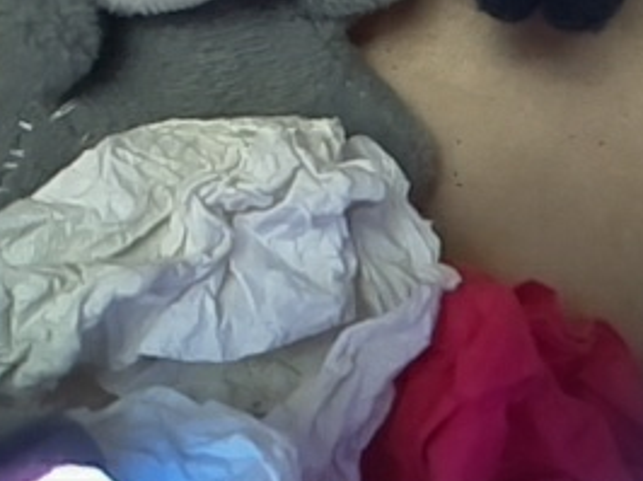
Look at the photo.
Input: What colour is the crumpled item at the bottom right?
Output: Pinkish red
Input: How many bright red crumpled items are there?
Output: One
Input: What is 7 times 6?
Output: Seven times six is 42.
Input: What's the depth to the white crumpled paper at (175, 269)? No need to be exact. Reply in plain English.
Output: Roughly 7 cm from the viewpoint.
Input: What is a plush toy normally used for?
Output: Cuddling and playing
